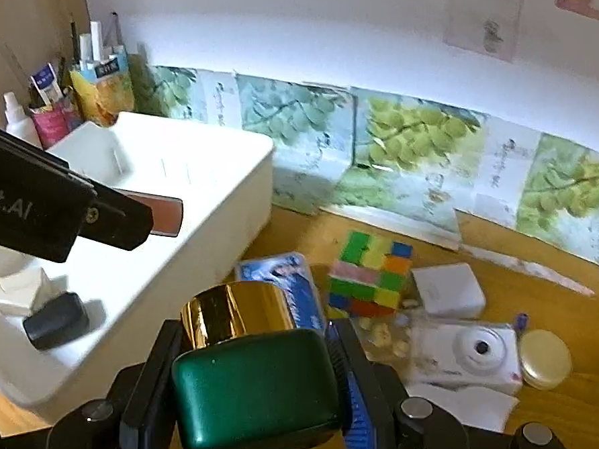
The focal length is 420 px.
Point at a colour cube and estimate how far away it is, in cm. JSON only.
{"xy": [369, 277], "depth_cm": 29.1}
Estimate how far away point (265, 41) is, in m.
0.451
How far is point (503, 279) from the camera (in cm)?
34.1
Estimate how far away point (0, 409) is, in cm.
27.4
